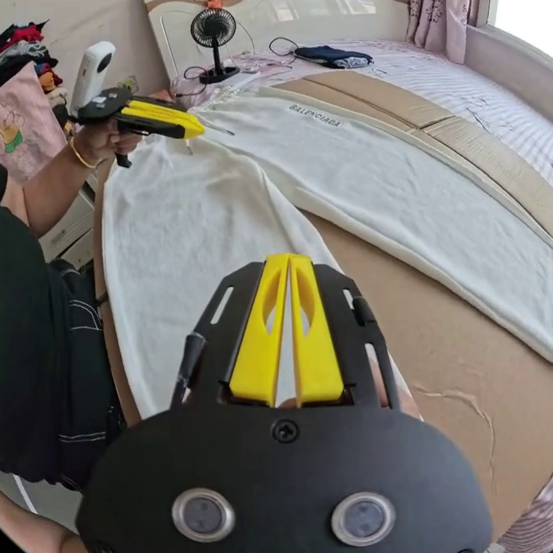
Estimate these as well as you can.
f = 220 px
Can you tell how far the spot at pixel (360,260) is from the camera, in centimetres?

about 35.4 centimetres

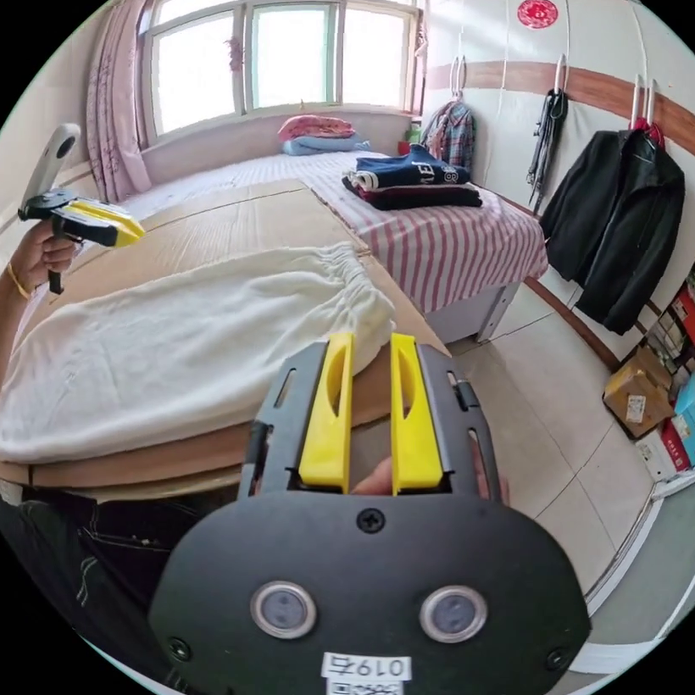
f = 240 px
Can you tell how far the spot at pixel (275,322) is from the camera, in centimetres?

about 35.8 centimetres

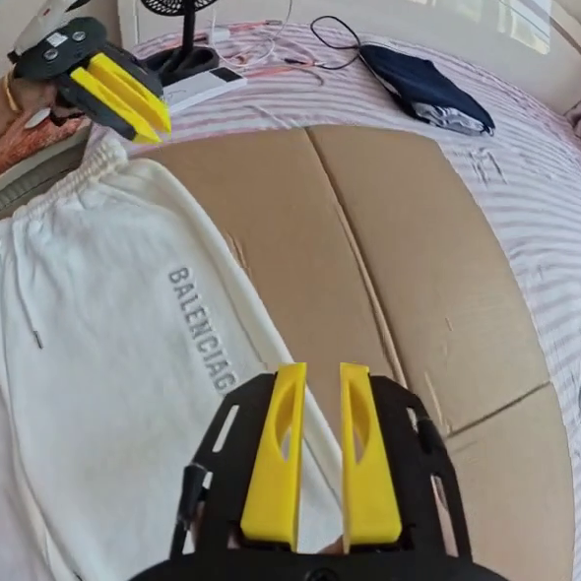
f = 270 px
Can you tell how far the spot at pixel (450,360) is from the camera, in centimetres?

about 34.3 centimetres

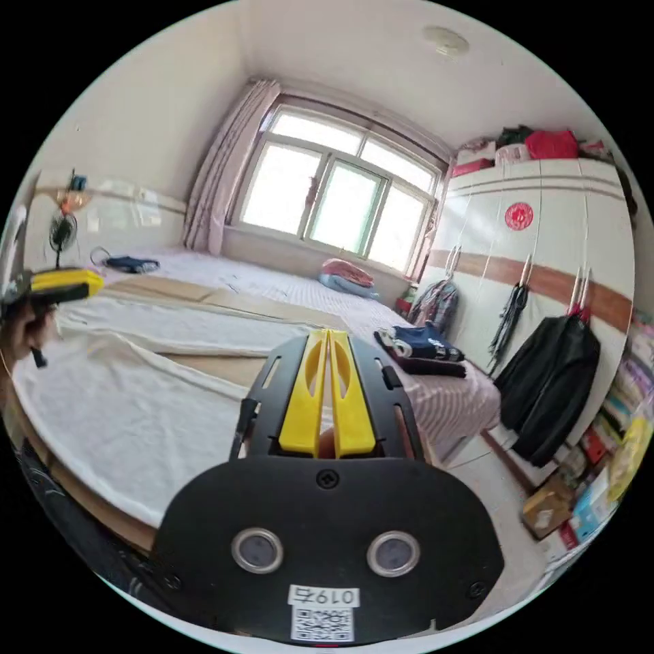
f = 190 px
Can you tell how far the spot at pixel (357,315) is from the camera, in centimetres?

about 168.8 centimetres

